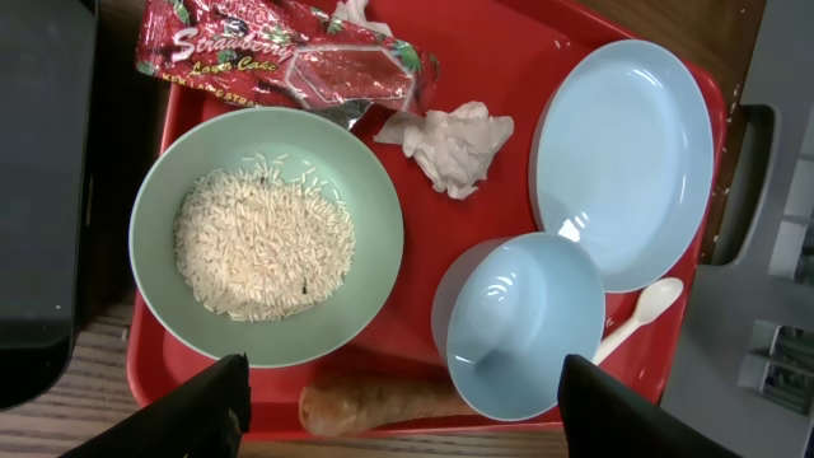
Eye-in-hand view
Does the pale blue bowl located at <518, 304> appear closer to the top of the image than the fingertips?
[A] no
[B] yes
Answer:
[B]
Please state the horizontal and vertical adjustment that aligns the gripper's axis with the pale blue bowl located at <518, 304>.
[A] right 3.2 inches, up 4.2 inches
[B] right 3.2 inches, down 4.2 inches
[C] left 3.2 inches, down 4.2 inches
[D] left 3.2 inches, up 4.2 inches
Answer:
[B]
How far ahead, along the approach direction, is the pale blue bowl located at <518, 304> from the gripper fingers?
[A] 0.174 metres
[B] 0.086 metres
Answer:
[A]
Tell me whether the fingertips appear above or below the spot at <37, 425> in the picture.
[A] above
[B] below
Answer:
[A]
